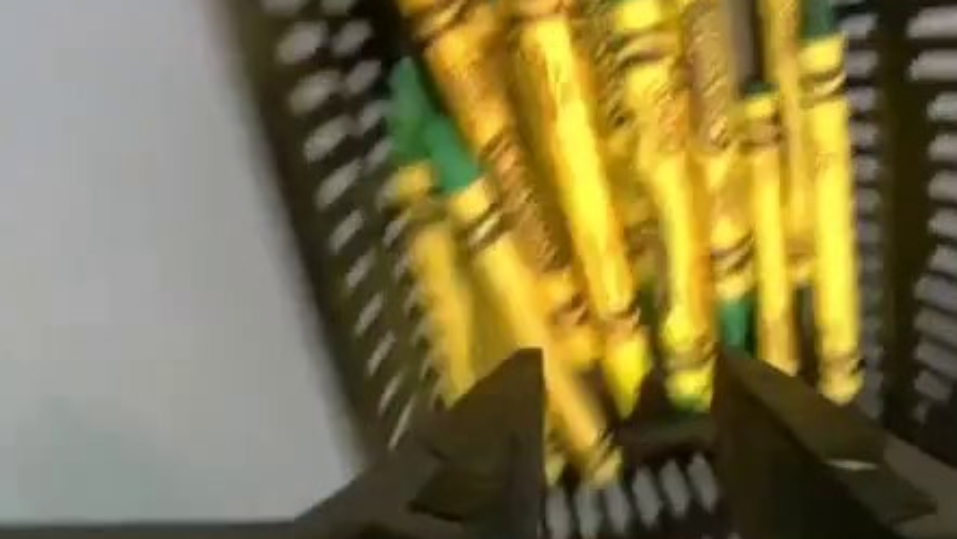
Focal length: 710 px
Is the separation between the yellow crayon @ (449, 37) and the tool tip below 40 mm? Write 1 for yes and 0 for no.
0
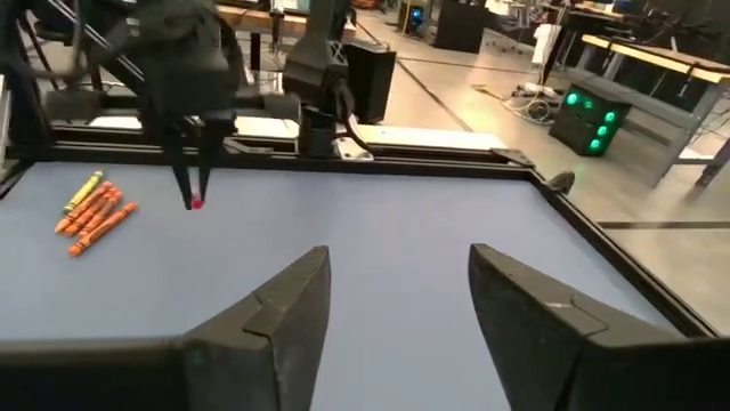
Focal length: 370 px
Is the separation between the orange crayon @ (112, 195) and the tool tip below 700 mm? Write 1 for yes and 0 for no.
1
